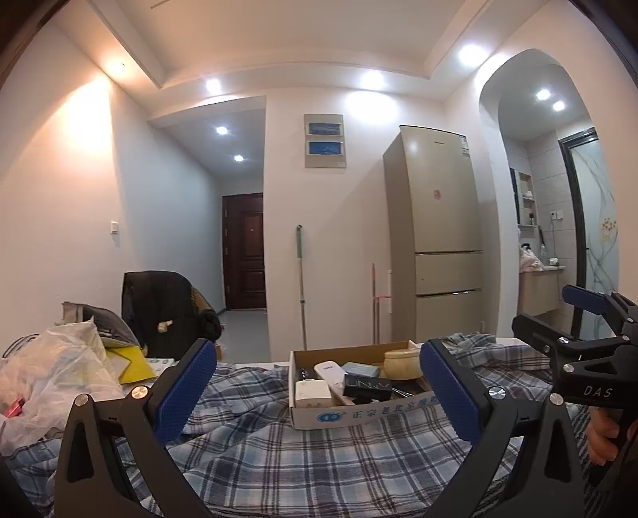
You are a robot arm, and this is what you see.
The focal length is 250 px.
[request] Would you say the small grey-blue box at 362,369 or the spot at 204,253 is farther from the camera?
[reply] spot at 204,253
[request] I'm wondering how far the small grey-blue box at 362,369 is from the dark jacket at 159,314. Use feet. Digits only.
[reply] 4.4
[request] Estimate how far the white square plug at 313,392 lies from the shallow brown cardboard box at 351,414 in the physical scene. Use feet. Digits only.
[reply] 0.2
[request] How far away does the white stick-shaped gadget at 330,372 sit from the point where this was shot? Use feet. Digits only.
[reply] 1.2
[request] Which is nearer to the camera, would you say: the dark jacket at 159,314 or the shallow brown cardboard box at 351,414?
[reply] shallow brown cardboard box
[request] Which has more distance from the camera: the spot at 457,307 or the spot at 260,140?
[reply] spot at 260,140
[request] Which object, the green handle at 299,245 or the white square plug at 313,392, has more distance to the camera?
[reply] green handle
